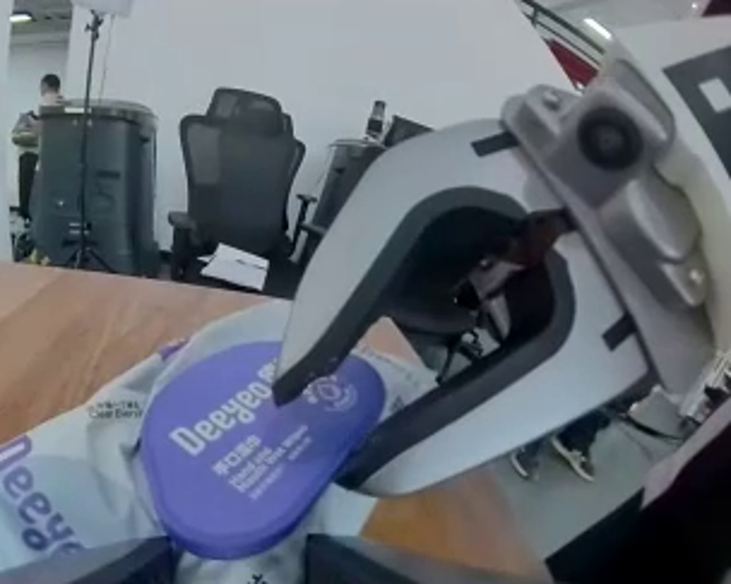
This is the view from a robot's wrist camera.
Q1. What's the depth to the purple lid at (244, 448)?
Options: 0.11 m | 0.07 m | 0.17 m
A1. 0.11 m

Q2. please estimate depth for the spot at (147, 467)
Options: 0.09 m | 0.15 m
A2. 0.09 m

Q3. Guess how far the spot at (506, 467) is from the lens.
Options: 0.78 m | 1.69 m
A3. 1.69 m

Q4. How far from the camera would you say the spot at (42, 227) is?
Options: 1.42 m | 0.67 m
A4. 1.42 m

